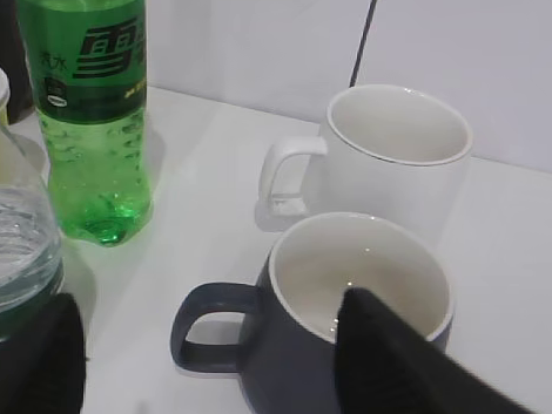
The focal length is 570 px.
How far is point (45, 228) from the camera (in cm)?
21.6
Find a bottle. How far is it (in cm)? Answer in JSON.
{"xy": [80, 4], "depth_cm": 25.2}
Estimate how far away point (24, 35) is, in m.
0.27
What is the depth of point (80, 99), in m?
0.28
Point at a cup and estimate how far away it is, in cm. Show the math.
Position in the image: (332, 252)
Edge pixels: (247, 400), (395, 224)
Size in the image = √((395 - 247)² + (400 - 224)²) = 230 px
Actual size ≈ 10.4 cm
Depth = focal length × actual size / size in the image = 570 × 10.4 / 230 = 25.8 cm
